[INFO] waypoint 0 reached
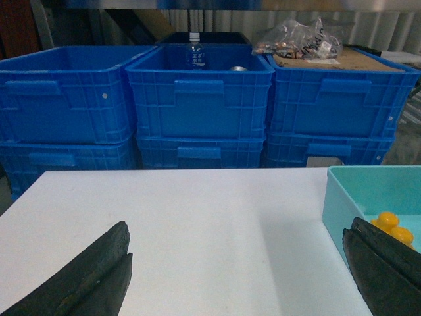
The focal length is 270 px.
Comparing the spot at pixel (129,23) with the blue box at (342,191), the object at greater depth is the spot at pixel (129,23).
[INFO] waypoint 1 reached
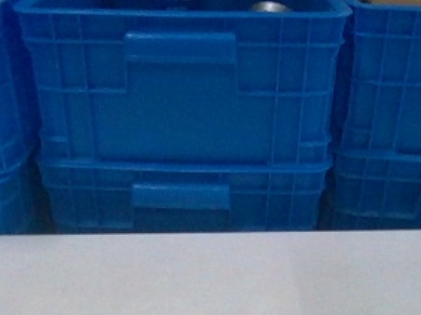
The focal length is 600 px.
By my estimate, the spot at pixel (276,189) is 640 mm from the camera.
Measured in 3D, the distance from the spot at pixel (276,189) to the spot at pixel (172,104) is 142 mm.
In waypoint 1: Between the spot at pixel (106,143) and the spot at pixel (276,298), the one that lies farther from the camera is the spot at pixel (106,143).
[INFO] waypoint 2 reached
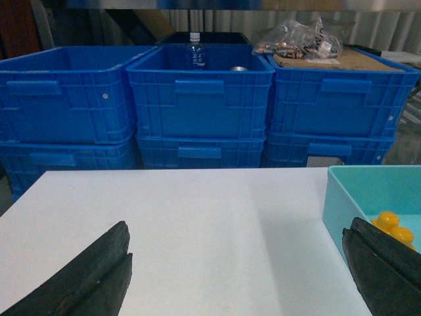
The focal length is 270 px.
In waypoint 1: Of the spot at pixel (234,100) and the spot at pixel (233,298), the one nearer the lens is the spot at pixel (233,298).
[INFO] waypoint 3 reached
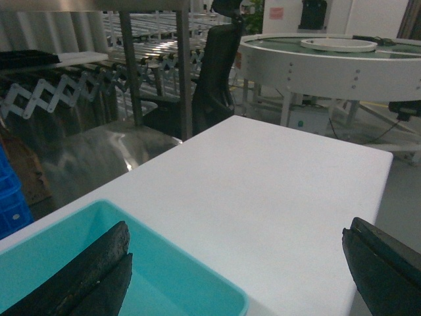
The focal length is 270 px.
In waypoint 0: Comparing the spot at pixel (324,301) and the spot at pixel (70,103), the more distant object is the spot at pixel (70,103).
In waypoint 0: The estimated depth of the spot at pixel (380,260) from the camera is 81 mm.
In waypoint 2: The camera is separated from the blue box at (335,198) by 400 mm.
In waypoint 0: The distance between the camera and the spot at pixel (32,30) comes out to 829 mm.
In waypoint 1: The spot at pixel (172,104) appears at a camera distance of 605 mm.
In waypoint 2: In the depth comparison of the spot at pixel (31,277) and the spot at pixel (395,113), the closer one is the spot at pixel (31,277).
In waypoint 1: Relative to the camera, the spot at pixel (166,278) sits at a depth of 538 mm.
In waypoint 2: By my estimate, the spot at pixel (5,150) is 604 mm from the camera.
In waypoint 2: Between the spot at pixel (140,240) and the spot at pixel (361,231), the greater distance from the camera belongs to the spot at pixel (140,240).
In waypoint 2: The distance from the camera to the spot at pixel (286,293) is 345 mm.
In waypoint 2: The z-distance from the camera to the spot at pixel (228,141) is 627 mm.
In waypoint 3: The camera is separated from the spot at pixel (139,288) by 346 mm.
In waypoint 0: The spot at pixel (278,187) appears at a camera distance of 549 mm.
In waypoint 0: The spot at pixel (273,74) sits 602 mm from the camera.
